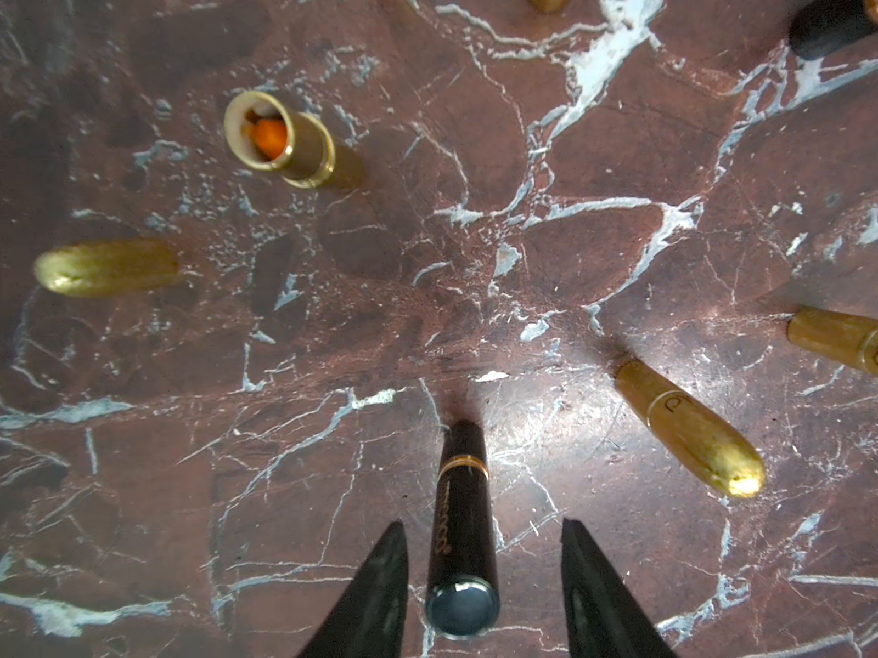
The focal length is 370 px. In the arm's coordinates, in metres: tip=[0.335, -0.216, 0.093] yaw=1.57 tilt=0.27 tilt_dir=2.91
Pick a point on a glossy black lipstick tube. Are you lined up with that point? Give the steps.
Glossy black lipstick tube: at (461, 579)
Going straight down, the gripper lands at: (473, 407)
Error right in the image ≈ -0.006 m
Error up in the image ≈ -0.010 m
Image right, in the arm's axes = (cos(yaw), sin(yaw)) = (cos(1.57), sin(1.57)) = (0.001, 1.000)
Image up, in the arm's axes = (-sin(yaw), cos(yaw)) = (-1.000, 0.001)
Move = error right × image right + error up × image up = -0.006 × (0.001, 1.000) + (-0.010) × (-1.000, 0.001) = (0.010, -0.006) m
New position = tip + move = (0.335, -0.216) + (0.010, -0.006) = (0.345, -0.222) m
Distance to move = √(0.010² + (-0.006)²) = 0.012 m
Lined up (within 0.02 m)? 0.012 < 0.02, so yes
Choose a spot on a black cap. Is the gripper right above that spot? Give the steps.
Black cap: at (831, 23)
Going straight down, the gripper lands at: (473, 407)
Error right in the image ≈ 0.126 m
Error up in the image ≈ 0.140 m
Image right, in the arm's axes = (cos(yaw), sin(yaw)) = (cos(1.57), sin(1.57)) = (0.001, 1.000)
Image up, in the arm's axes = (-sin(yaw), cos(yaw)) = (-1.000, 0.001)
Move = error right × image right + error up × image up = 0.126 × (0.001, 1.000) + 0.140 × (-1.000, 0.001) = (-0.140, 0.126) m
New position = tip + move = (0.335, -0.216) + (-0.140, 0.126) = (0.195, -0.090) m
Distance to move = √((-0.140)² + 0.126²) = 0.188 m
Lined up (within 0.02 m)? 0.188 ≥ 0.02, so no
